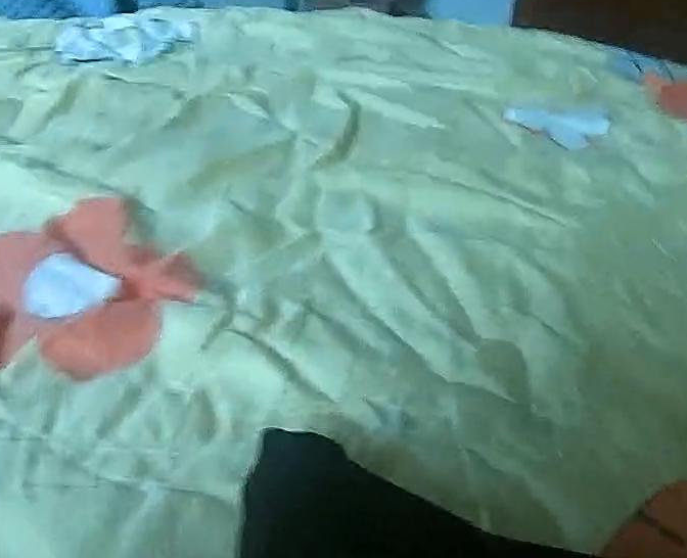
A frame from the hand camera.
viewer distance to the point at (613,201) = 31.9 cm.
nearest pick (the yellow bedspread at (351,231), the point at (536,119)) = The yellow bedspread at (351,231).
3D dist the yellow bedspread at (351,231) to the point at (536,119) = 16.6 cm.
